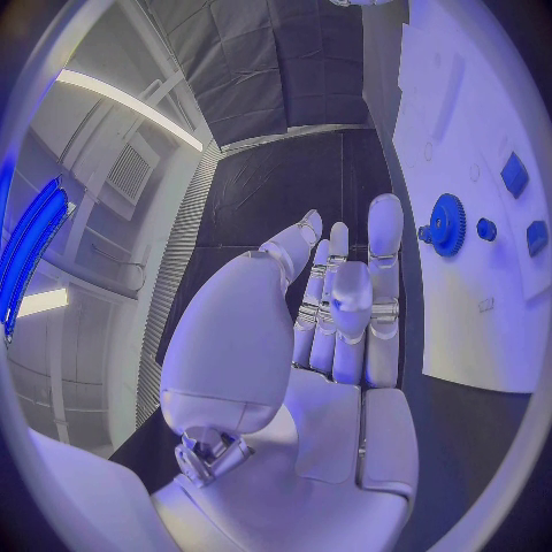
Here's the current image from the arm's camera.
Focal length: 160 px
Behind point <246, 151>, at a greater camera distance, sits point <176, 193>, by 21.3 cm.
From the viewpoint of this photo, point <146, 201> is 152.1 cm away.
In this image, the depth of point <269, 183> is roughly 100.1 cm.
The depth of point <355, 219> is 73.8 cm.
